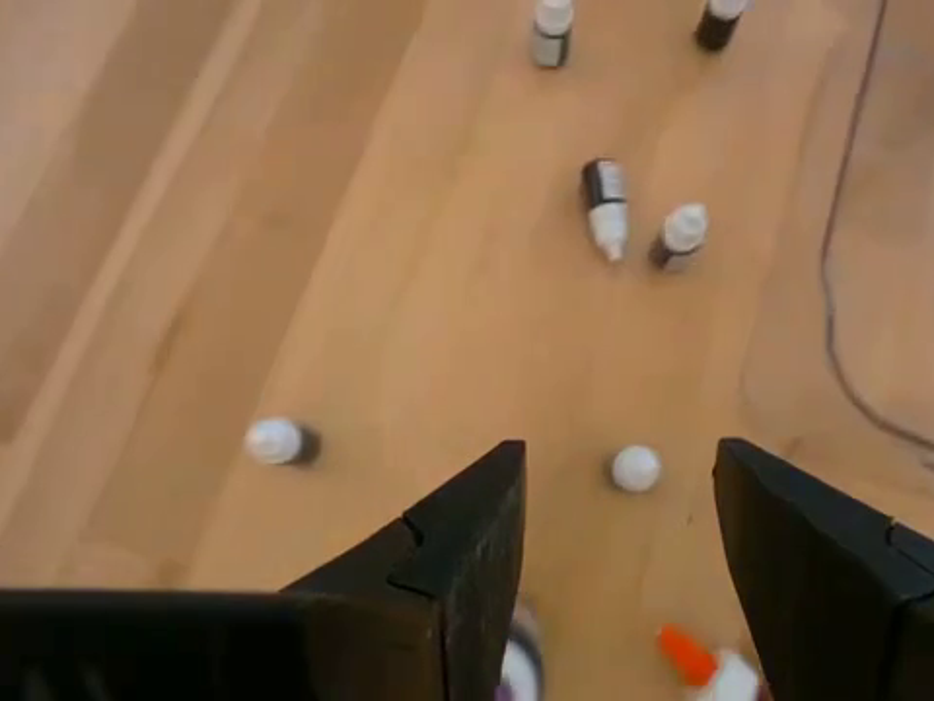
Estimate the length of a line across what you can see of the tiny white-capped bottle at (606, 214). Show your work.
Actual size ≈ 4.9 cm
Opposite edges: (600, 158), (611, 261)
Size in the image = √((611 - 600)² + (261 - 158)²) = 104 px
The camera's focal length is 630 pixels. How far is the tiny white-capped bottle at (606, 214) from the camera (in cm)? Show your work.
Distance = focal length × actual size / size in the image = 630 × 4.9 / 104 = 29.7 cm
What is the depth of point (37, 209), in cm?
29.6
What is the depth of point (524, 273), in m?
0.304
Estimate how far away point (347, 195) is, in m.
0.307
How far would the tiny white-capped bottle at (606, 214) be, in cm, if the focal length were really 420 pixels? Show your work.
Distance = focal length × actual size / size in the image = 420 × 4.9 / 104 = 19.8 cm
